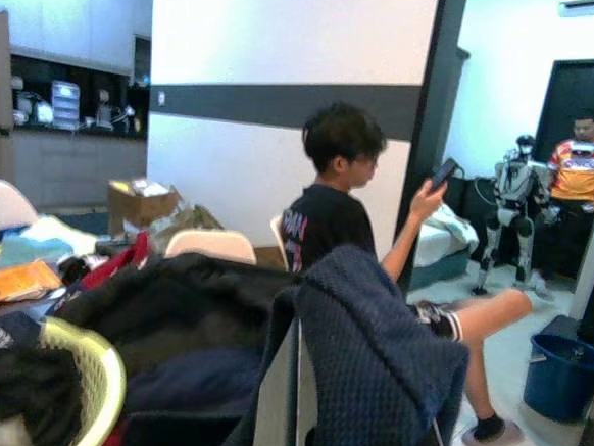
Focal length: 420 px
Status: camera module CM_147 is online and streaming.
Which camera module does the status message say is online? CM_147
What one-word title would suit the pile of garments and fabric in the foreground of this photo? Laundry
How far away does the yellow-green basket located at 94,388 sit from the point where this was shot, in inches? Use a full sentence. The yellow-green basket located at 94,388 sits 17.3 in from the camera.
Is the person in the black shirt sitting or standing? Sitting down
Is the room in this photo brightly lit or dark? Brightly lit
